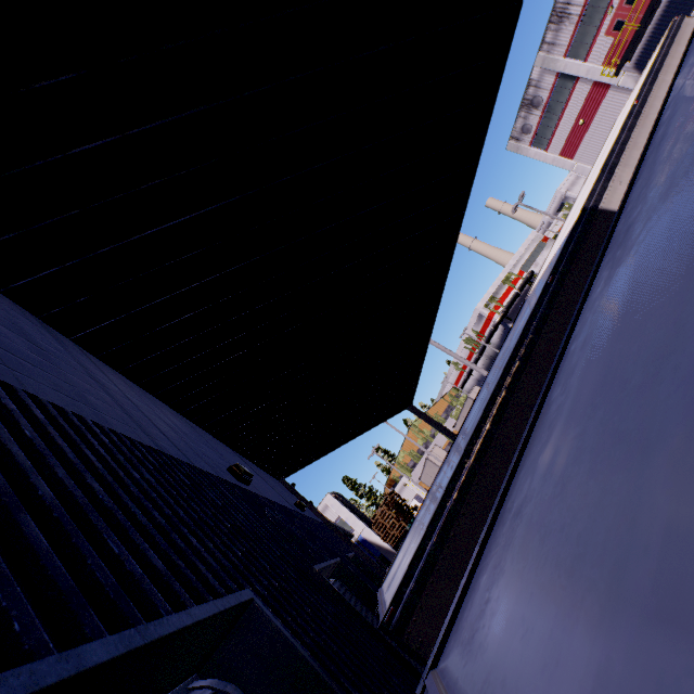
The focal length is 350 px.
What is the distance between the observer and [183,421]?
6.42 meters

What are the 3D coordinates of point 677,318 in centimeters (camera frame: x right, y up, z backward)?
(91, 8, -95)

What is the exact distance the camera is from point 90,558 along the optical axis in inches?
42.5

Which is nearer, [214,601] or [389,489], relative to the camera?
[214,601]

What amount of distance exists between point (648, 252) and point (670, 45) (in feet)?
38.2

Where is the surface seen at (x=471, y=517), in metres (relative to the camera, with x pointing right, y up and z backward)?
(1.31, -1.81, -3.67)

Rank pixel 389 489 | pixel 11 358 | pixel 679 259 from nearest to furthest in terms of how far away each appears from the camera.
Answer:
1. pixel 679 259
2. pixel 11 358
3. pixel 389 489

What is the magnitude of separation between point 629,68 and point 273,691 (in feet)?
145

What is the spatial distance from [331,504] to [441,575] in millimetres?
35610

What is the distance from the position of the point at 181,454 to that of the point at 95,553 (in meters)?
2.64

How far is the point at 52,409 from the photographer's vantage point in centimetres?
192

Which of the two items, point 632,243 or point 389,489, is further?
point 389,489

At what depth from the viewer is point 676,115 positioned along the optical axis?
2.41 m

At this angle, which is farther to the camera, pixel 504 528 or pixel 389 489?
pixel 389 489

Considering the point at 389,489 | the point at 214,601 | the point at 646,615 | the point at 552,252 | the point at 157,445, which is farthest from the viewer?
the point at 389,489

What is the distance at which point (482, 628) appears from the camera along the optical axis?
1.13 m

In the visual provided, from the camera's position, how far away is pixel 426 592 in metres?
3.38

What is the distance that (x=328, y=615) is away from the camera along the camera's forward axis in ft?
8.48

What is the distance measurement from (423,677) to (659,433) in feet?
4.29

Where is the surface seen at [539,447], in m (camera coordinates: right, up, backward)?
(0.85, -0.44, -1.53)

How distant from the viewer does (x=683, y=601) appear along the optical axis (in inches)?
20.1

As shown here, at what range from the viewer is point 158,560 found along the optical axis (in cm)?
139

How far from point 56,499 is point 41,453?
1.02 ft
